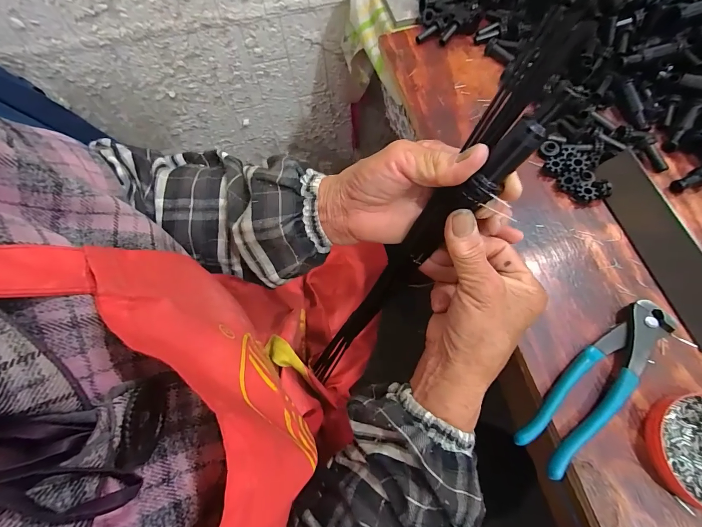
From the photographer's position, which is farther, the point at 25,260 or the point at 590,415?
the point at 590,415

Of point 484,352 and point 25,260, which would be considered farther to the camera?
point 484,352

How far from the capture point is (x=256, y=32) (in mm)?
628

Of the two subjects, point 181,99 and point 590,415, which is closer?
point 590,415

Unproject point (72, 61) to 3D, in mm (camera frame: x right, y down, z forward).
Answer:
(-504, -365, 600)

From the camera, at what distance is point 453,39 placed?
17.35 inches

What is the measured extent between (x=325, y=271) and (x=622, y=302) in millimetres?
360

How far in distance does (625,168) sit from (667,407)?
0.215m

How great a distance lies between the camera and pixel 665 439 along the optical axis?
25.1cm

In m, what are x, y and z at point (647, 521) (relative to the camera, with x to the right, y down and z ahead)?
(0.211, 0.183, 0.236)

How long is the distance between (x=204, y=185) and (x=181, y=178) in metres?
0.020

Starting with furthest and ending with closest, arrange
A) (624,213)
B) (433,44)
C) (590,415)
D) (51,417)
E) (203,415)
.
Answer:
(433,44), (624,213), (590,415), (203,415), (51,417)

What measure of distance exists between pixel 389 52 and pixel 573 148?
257mm

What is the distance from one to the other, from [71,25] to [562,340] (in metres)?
0.836

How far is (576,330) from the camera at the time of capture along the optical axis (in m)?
0.289

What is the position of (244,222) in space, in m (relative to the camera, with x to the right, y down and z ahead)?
(-0.081, -0.031, 0.252)

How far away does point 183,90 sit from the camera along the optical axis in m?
0.696

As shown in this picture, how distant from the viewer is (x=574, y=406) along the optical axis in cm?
26.7

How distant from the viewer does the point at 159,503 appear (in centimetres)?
14.9

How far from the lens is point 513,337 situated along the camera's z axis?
0.721 ft

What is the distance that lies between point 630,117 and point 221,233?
1.459ft

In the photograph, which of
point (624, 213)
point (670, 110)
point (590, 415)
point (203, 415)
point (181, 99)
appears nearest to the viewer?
point (203, 415)

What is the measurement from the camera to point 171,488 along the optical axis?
15.5 cm
